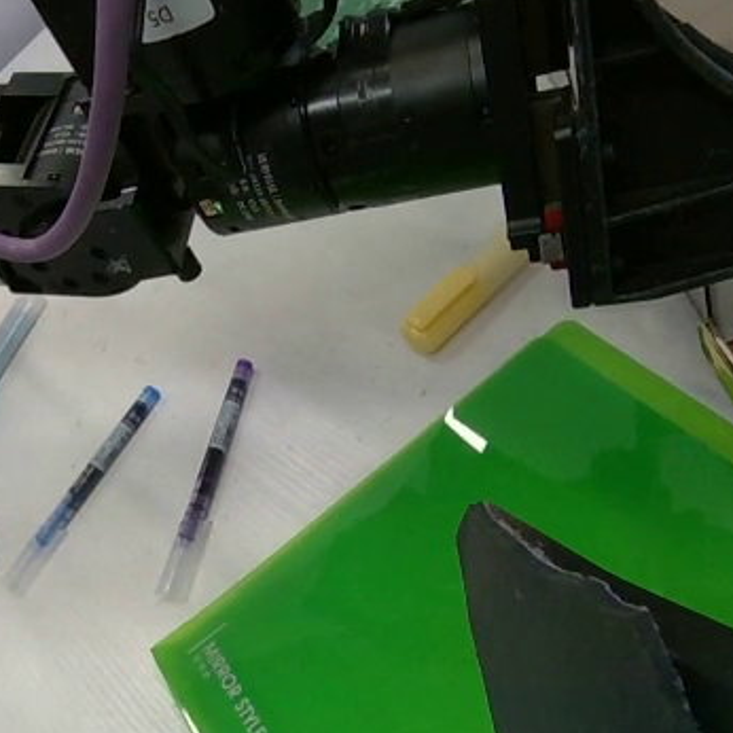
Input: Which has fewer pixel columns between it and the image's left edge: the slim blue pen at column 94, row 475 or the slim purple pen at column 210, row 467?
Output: The slim blue pen
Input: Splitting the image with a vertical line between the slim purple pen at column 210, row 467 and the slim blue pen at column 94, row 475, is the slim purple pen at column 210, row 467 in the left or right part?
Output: Right
